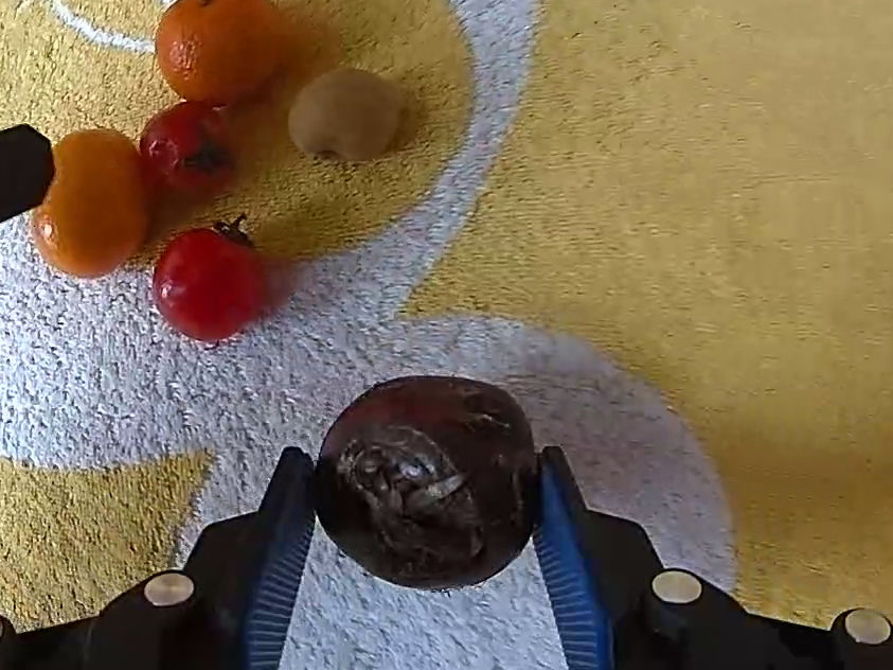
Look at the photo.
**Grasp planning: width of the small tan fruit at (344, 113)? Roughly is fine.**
approx. 29 mm

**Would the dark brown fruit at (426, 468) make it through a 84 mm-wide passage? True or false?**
true

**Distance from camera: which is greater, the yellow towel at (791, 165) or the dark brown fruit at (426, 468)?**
the yellow towel

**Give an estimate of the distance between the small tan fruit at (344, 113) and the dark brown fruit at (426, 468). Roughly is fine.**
approx. 99 mm

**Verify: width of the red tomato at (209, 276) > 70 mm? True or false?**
false

